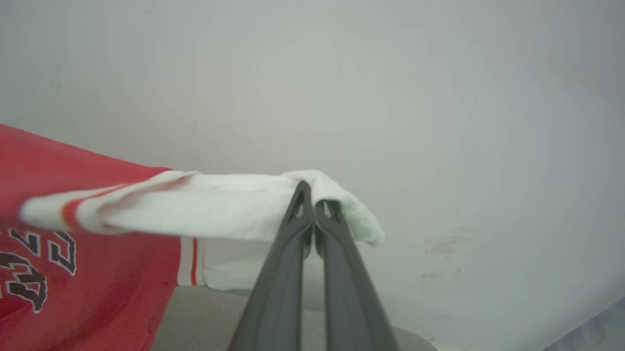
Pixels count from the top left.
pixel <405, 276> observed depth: 526 mm
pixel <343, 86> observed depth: 342 mm
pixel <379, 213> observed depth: 446 mm
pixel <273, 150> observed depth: 392 mm
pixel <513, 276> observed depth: 515 mm
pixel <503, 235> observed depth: 460 mm
